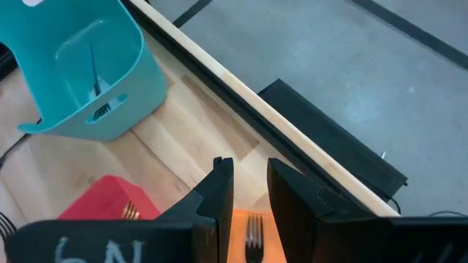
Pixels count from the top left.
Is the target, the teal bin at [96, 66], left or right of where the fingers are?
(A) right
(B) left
B
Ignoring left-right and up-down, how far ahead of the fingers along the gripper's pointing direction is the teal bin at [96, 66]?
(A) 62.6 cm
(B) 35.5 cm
B
